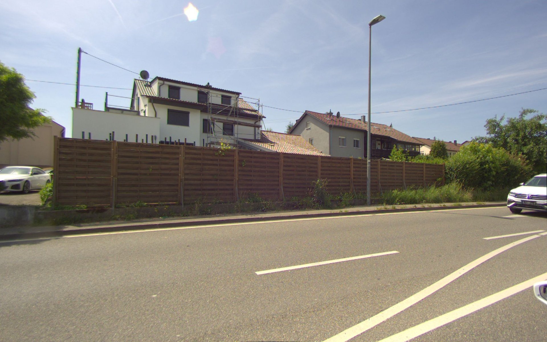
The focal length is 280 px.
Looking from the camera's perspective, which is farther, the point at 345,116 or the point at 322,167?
the point at 345,116

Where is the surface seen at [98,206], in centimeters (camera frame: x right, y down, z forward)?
(-478, 87, 758)

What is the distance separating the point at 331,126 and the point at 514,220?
2815cm

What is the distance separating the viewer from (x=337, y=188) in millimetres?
12453

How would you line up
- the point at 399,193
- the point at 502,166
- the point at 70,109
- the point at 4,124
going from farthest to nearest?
1. the point at 502,166
2. the point at 70,109
3. the point at 399,193
4. the point at 4,124

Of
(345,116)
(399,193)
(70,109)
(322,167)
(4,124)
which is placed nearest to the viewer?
(4,124)

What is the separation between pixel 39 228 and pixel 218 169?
491 centimetres

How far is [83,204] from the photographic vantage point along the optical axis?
7624 millimetres

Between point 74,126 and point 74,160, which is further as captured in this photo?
point 74,126

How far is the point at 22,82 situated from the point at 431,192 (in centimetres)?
1647

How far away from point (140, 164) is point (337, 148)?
31.3m

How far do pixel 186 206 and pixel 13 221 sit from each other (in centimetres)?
412

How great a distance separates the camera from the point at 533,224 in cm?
869

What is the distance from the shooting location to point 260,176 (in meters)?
10.5

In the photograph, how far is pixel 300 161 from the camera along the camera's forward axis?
448 inches

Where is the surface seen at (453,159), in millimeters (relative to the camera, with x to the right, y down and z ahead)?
(10419, -756, 16384)

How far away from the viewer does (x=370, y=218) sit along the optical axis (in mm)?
9099

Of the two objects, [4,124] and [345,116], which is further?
[345,116]

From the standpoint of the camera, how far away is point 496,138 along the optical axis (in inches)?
850

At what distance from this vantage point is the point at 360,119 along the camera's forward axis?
44.2 meters

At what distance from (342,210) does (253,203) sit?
3.21 meters

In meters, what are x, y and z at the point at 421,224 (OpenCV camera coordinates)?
(4.29, 1.44, 8.25)

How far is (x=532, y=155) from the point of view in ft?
64.2
